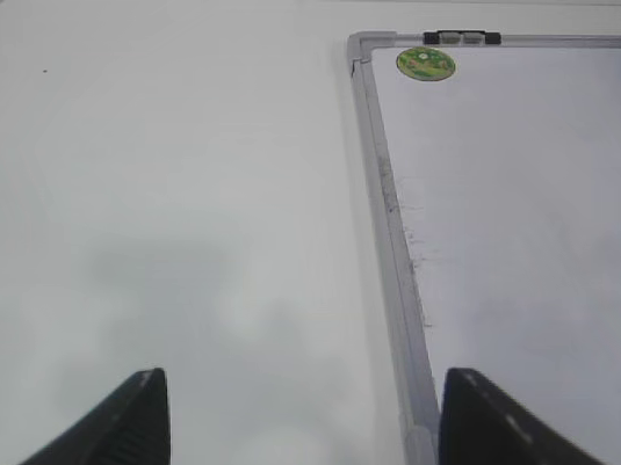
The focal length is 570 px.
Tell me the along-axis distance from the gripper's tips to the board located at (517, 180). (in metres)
Still 0.336 m.
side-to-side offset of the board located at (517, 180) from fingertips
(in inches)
That's 6.6 in to the right.
